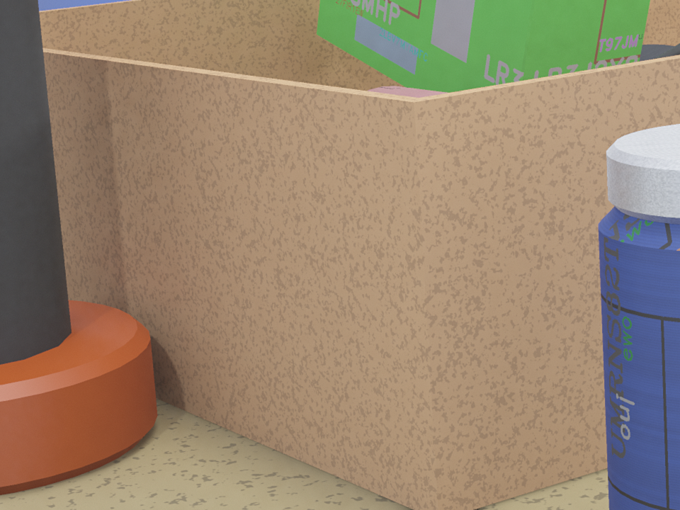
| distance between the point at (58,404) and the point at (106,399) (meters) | 0.019 |
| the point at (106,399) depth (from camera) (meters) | 0.607 |
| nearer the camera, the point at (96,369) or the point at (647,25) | point at (96,369) |
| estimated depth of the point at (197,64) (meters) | 0.930 |
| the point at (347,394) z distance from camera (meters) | 0.573 |
